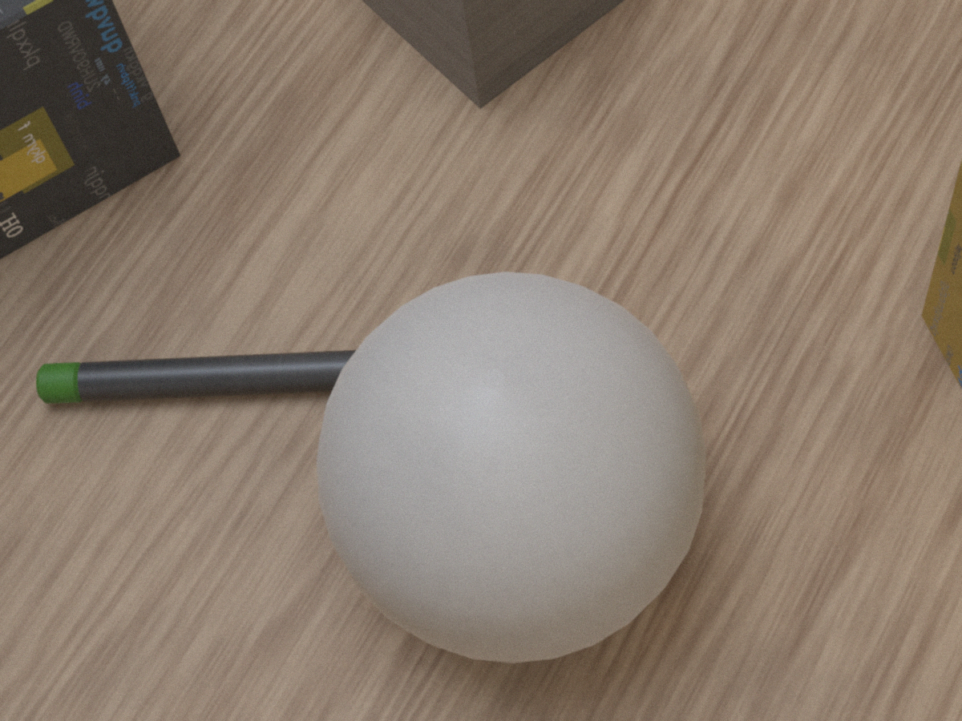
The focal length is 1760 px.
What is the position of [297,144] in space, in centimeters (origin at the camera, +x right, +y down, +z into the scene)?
(-4.3, -5.0, 40.9)

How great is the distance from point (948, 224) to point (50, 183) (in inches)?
7.61

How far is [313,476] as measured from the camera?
36.9cm

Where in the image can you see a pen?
(191, 376)

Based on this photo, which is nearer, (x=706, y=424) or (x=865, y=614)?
(x=865, y=614)

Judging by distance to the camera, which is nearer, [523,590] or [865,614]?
[523,590]

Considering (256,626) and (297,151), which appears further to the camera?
(297,151)

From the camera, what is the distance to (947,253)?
1.127ft

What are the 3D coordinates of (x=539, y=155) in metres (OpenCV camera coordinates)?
(0.013, -0.047, 0.401)

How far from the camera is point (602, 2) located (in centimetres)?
41.3

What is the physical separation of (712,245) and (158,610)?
14.2cm

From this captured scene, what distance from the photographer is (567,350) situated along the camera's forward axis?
0.980 feet

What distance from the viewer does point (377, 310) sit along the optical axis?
38.6 centimetres

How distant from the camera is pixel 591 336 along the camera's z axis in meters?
0.303

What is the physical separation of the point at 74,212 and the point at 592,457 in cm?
16.5

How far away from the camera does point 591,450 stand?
0.293 m

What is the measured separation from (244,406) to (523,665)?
84mm

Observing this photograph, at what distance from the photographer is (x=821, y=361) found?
1.213 ft
